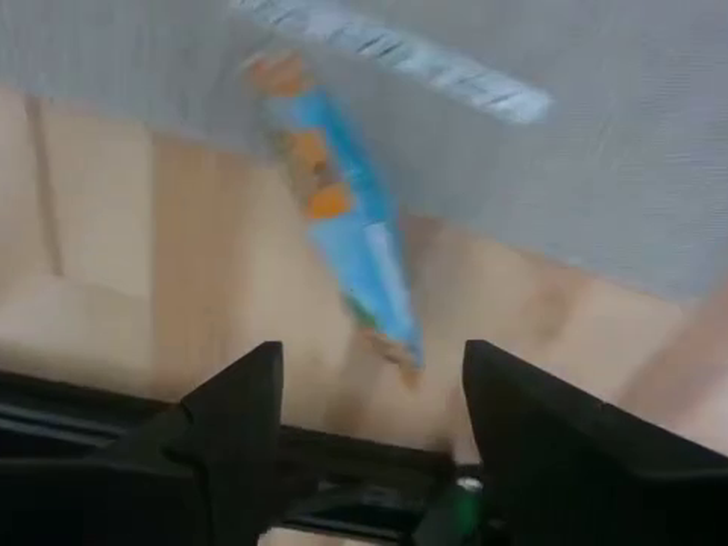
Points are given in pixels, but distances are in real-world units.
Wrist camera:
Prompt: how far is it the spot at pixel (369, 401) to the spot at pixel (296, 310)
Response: My estimate is 3 in.

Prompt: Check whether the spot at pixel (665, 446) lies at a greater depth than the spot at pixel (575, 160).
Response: nope

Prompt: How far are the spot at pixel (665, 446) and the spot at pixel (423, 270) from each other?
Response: Close to 6 in.

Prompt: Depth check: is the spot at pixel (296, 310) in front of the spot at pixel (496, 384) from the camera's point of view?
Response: nope

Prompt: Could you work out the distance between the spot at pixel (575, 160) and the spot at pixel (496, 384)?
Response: Just about 5 in.

